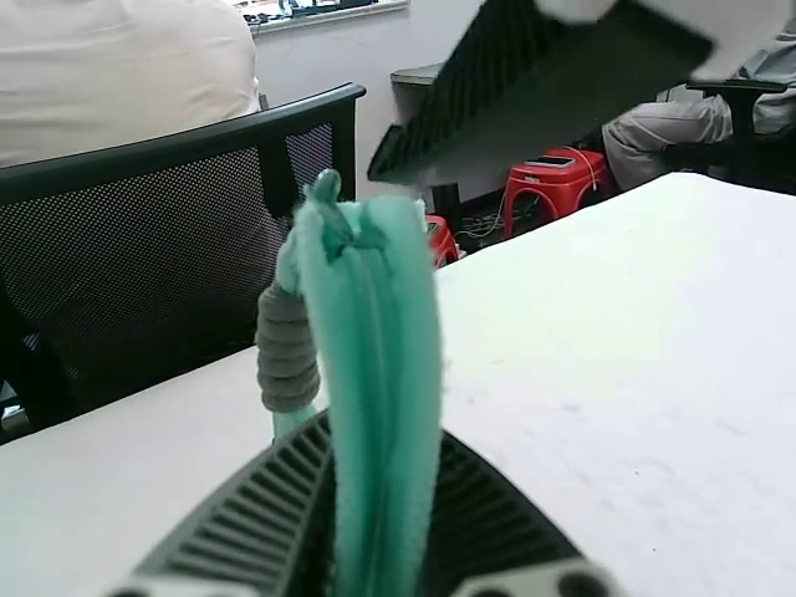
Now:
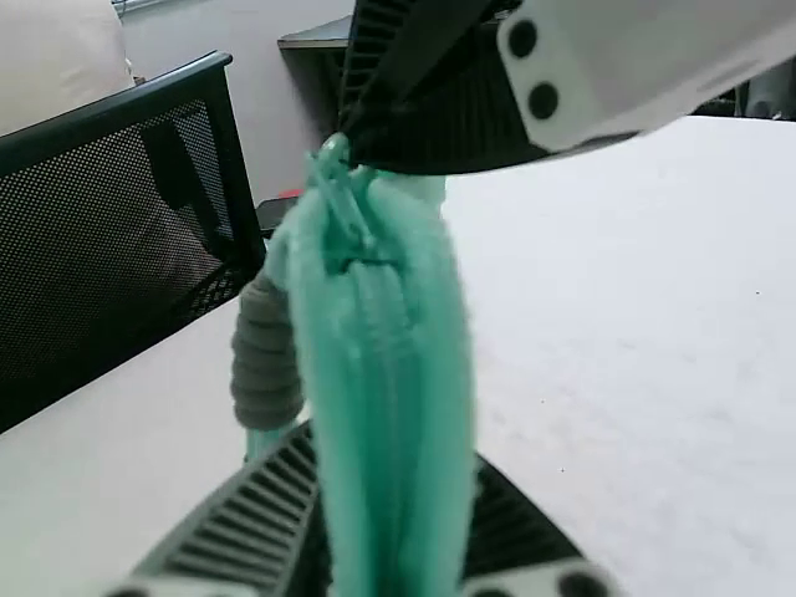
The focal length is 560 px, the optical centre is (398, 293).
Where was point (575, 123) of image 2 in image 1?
moved
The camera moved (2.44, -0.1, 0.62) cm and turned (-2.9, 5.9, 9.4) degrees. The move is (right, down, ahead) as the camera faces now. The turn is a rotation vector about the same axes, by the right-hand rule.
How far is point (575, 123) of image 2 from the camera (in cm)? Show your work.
Match in image 1: it moved, so can't triangulate
Depth ≈ 9.0 cm
